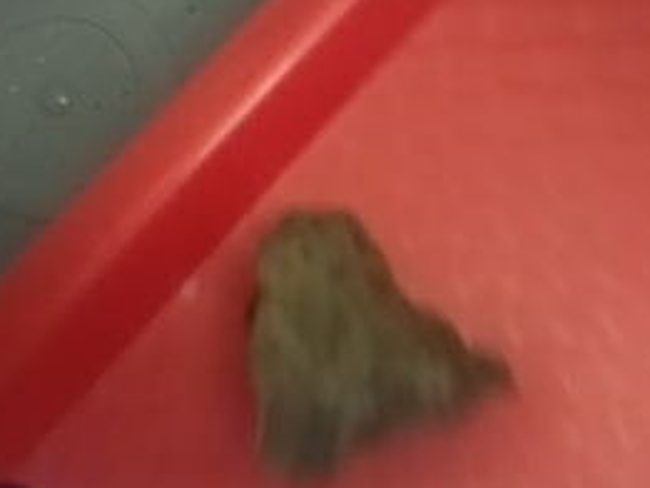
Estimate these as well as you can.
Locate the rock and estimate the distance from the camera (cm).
<342, 347>, 10.6 cm

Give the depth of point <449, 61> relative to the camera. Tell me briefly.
The estimated depth of point <449, 61> from the camera is 14.0 cm.

